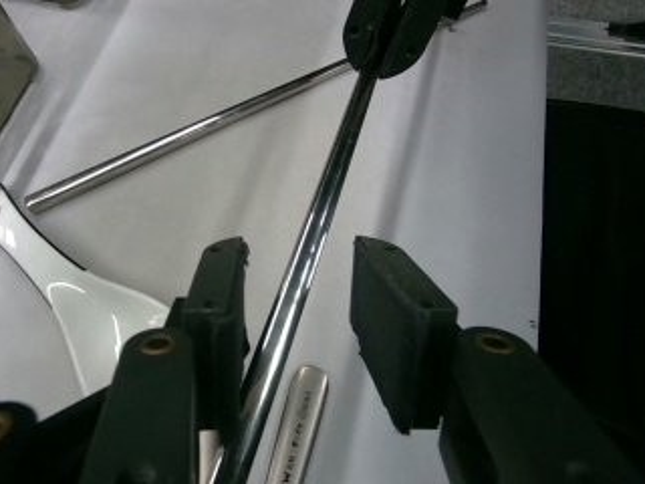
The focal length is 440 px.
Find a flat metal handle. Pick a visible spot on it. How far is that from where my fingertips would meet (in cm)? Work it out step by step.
Where the fingertips would meet: pixel (301, 271), depth ≈ 11.4 cm
Flat metal handle: pixel (299, 418), depth ≈ 15.0 cm
Forward = object depth − fingertip depth = 15.0 − 11.4 = 3.6 cm
Right of the fingertips ≈ 0.2 cm
Down from the fingertips ≈ 5.3 cm
Total distance = √(forward² + right² + down²) = √(3.6² + 0.2² + 5.3²) = 6.4 cm
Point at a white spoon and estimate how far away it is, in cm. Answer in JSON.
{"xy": [63, 289], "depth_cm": 16.0}
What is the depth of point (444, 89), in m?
0.20
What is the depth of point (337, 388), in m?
0.15
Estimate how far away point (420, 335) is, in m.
0.07
